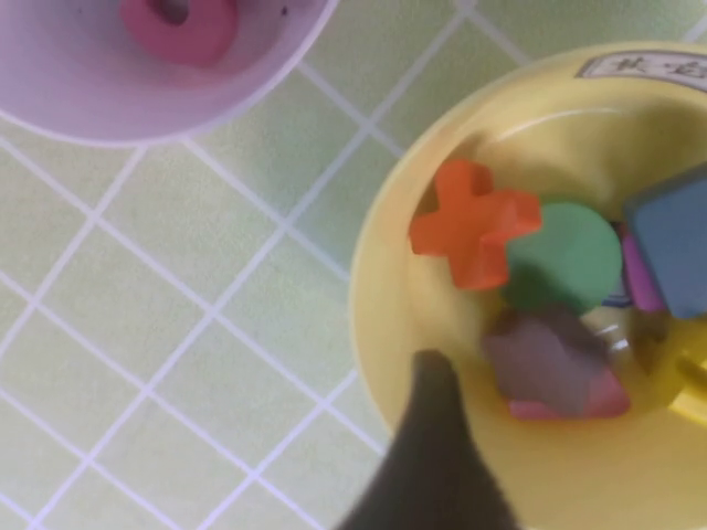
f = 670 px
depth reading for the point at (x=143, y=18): 19 cm
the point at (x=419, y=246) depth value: 19 cm
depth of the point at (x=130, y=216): 22 cm
